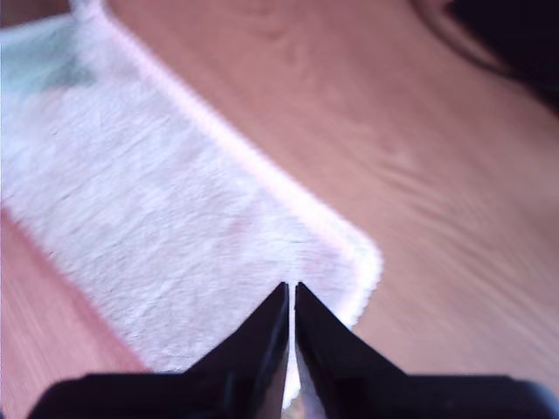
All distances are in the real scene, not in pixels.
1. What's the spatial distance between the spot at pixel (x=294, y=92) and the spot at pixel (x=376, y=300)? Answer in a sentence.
Going straight from the spot at pixel (x=294, y=92) to the spot at pixel (x=376, y=300) covers 16.9 centimetres.
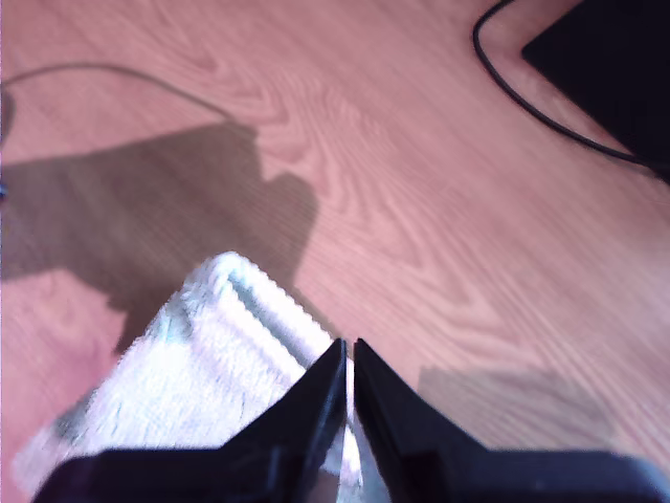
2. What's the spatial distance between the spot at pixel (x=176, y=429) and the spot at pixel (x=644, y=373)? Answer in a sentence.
Going straight from the spot at pixel (x=176, y=429) to the spot at pixel (x=644, y=373) covers 25.5 centimetres.
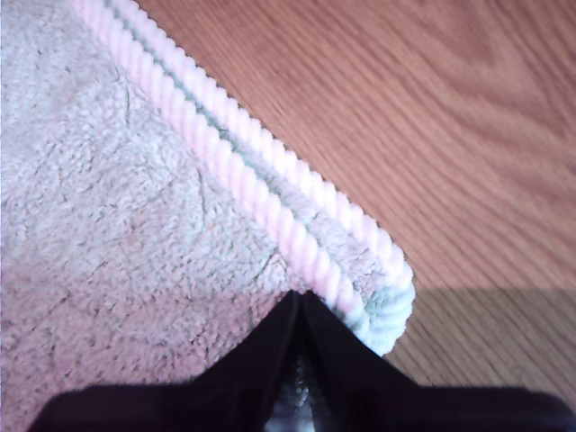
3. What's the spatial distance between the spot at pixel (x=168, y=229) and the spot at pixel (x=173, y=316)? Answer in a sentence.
Going straight from the spot at pixel (x=168, y=229) to the spot at pixel (x=173, y=316) covers 2.8 centimetres.
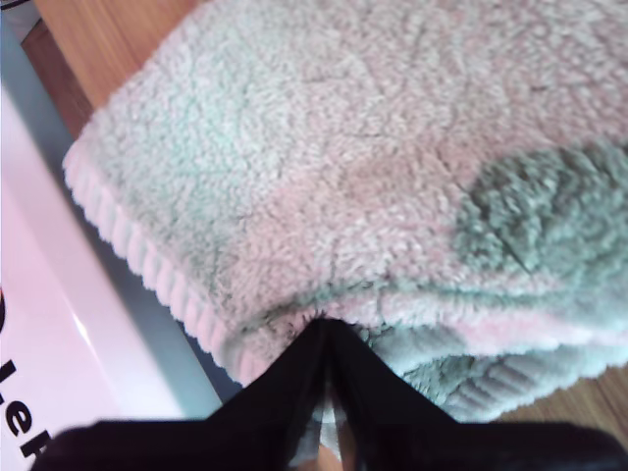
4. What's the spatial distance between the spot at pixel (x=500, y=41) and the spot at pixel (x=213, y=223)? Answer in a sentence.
Going straight from the spot at pixel (x=500, y=41) to the spot at pixel (x=213, y=223) covers 9.1 centimetres.
